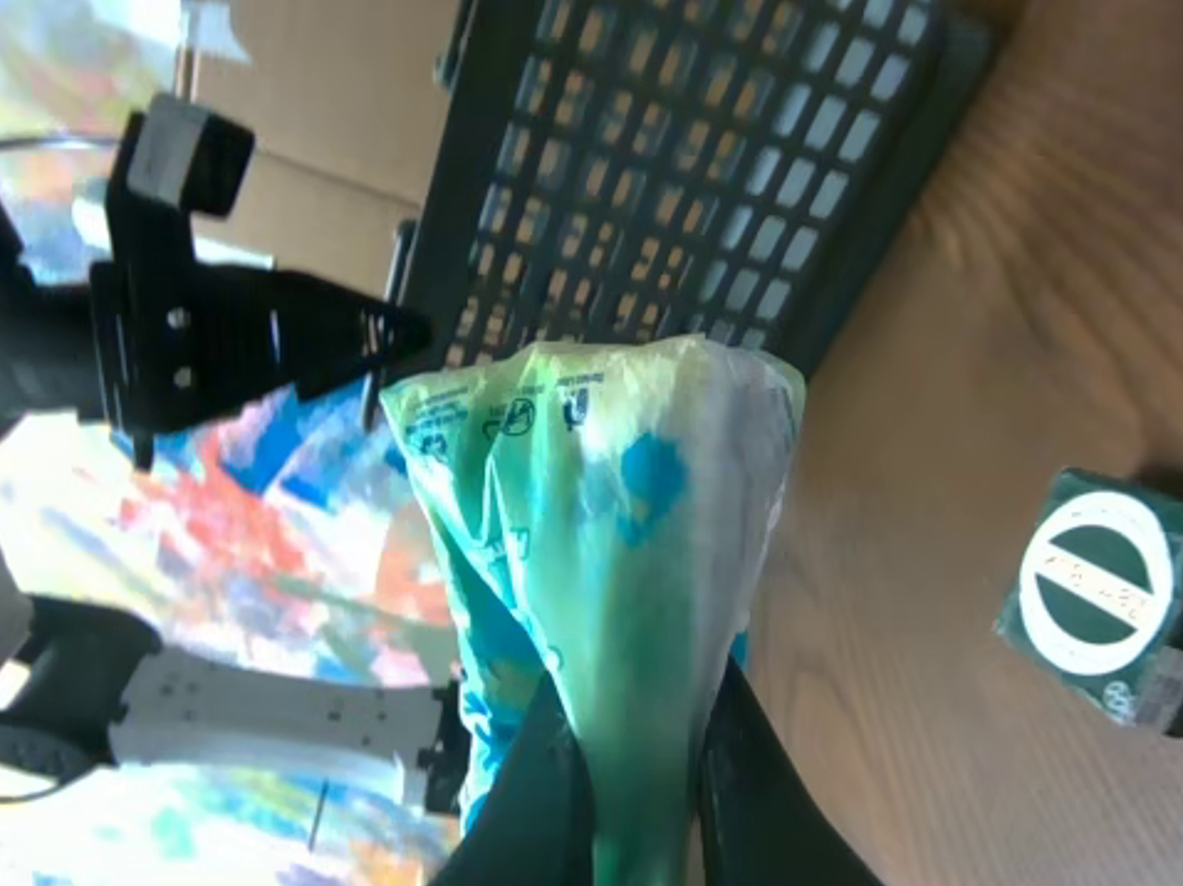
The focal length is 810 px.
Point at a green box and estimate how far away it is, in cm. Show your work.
Location: (1147, 570)
Endpoints: (1094, 702), (1175, 499)
Size in pixels = sqrt((1175 - 1094)**2 + (702 - 499)**2) = 219 px
Physical size ~ 6.2 cm
Distance from the camera = focal length * physical size / size in pixels = 810 * 6.2 / 219 = 22.9 cm
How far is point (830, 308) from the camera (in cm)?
52.3
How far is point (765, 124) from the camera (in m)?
0.447
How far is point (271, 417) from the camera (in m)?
1.080
